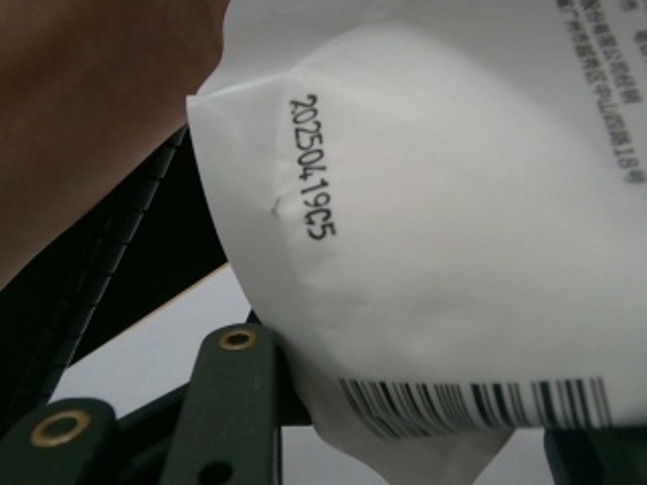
Input: Guess how far the spot at pixel (550, 192) is from the lens. Write numbers in words.
Output: Sixty millimetres.
Input: In this picture, how far from the camera is the spot at pixel (399, 182)? Write numbers in words.
Output: Sixty-nine millimetres.
Input: Pick the nearer of the spot at pixel (352, 132) and the spot at pixel (203, 304).
Output: The spot at pixel (352, 132).
Input: How long would a straight line from the spot at pixel (399, 182) to the spot at pixel (550, 192) be? Write numbers in words.
Output: Twenty-two millimetres.
